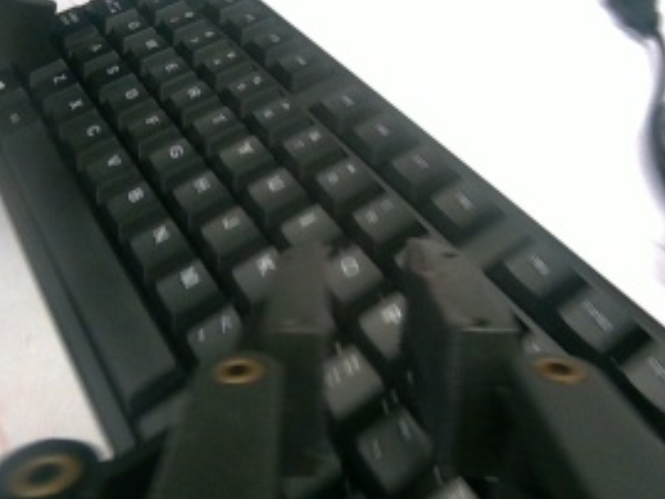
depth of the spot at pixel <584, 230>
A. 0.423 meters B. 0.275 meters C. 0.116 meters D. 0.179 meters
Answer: D
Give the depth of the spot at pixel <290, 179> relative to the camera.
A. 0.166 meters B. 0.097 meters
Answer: A
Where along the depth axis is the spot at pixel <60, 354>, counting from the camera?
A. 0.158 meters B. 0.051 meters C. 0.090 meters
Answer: A
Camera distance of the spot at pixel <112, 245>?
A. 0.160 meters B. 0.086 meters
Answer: A
